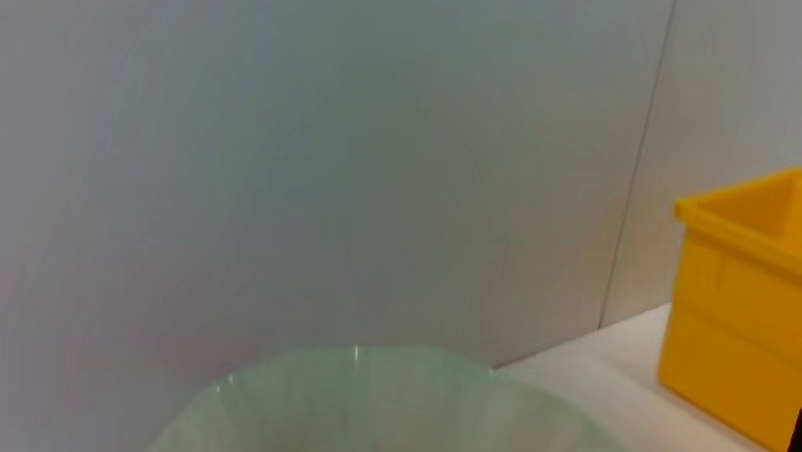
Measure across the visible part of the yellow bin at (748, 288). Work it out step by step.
Real size ≈ 13.9 cm
Opposite edges: (735, 185), (735, 430)
Size in pixels = 430 - 185 = 245 px
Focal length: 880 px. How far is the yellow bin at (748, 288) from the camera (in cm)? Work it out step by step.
Distance from the camera = focal length × real size / size in pixels = 880 × 13.9 / 245 = 49.9 cm
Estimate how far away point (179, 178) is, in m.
0.35
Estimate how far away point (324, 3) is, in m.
0.37
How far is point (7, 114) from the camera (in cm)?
30.4
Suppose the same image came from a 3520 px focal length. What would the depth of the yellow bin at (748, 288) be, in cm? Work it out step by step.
Distance from the camera = focal length × real size / size in pixels = 3520 × 13.9 / 245 = 199.7 cm
